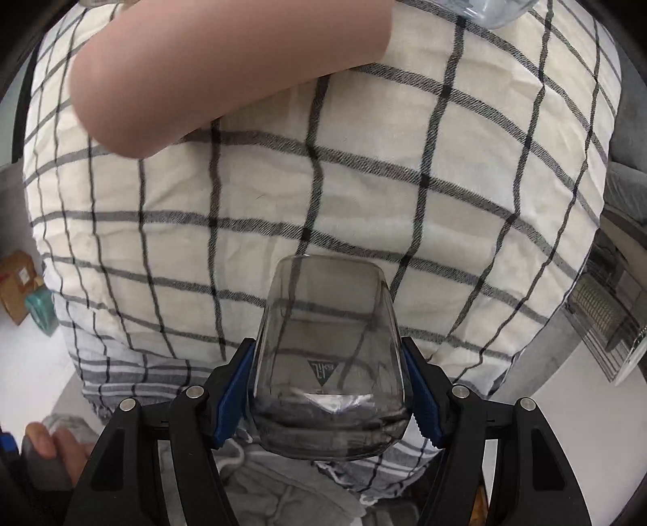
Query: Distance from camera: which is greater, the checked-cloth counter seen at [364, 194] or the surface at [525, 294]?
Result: surface at [525, 294]
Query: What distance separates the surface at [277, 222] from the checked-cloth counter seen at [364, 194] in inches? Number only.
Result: 1.9
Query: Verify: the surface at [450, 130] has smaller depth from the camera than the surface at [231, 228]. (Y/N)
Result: Y
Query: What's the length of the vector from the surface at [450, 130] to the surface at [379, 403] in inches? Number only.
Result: 4.9
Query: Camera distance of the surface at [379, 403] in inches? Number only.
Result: 3.0
